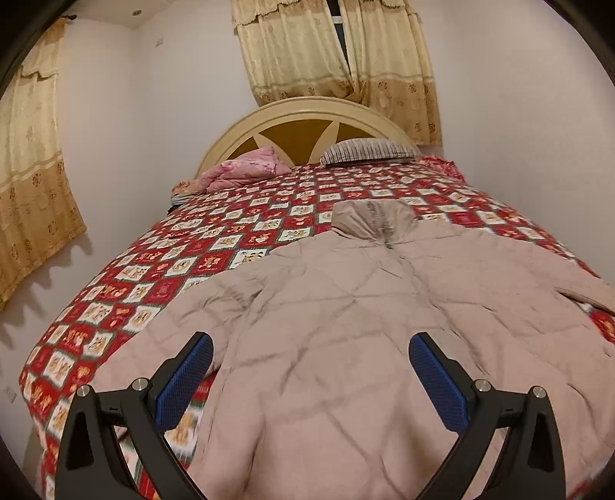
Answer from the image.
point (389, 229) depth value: 0.45 meters.
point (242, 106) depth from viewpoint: 1.53 meters.
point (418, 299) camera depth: 0.27 meters.
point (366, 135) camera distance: 1.55 meters.
